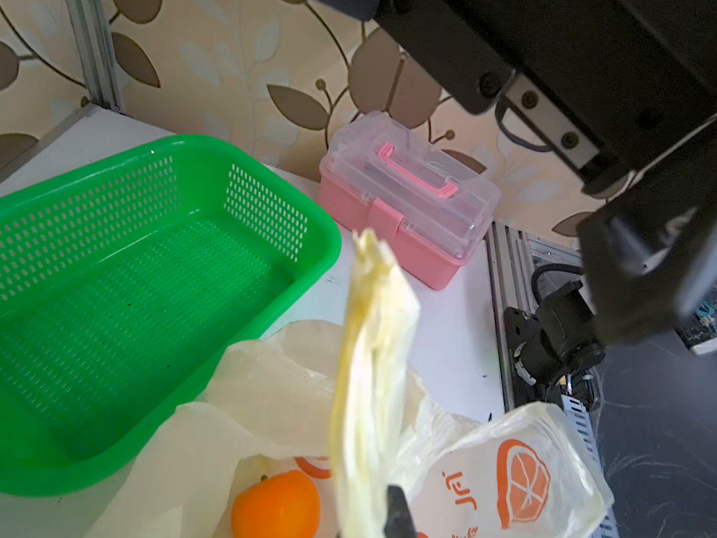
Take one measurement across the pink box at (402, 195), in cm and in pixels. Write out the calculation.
Real size ≈ 25.6 cm
Edges: (330, 147), (477, 245)
Size in pixels = √((477 - 330)² + (245 - 147)²) = 177 px
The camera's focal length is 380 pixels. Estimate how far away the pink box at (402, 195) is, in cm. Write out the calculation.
Depth = focal length × real size / size in pixels = 380 × 25.6 / 177 = 55.0 cm
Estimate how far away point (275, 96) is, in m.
0.650
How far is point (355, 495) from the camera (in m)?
0.071
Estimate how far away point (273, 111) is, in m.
0.669
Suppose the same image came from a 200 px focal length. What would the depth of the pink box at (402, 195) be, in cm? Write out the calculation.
Depth = focal length × real size / size in pixels = 200 × 25.6 / 177 = 28.9 cm
